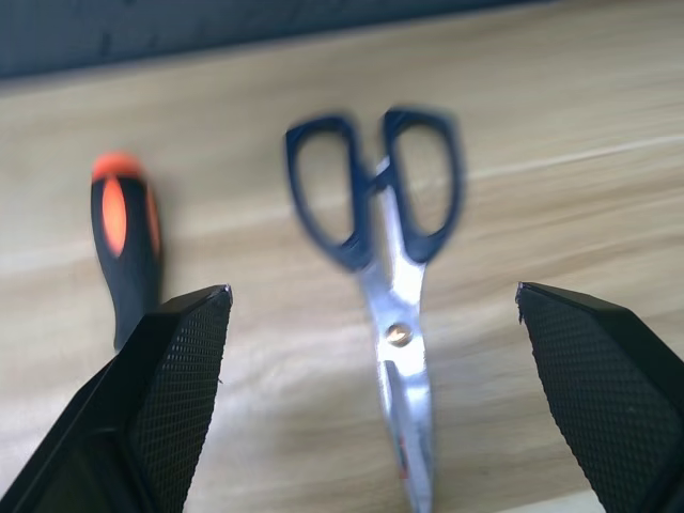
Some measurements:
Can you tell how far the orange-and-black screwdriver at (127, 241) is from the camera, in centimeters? The camera is 18.5 centimeters from the orange-and-black screwdriver at (127, 241).
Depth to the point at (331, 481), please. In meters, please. It's 0.169 meters away.
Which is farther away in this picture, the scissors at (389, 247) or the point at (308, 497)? It's the scissors at (389, 247).
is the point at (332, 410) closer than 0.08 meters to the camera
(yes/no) no
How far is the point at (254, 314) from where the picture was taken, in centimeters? It's 19.3 centimeters away.
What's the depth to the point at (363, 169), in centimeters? Roughly 21.7 centimeters from the viewpoint.
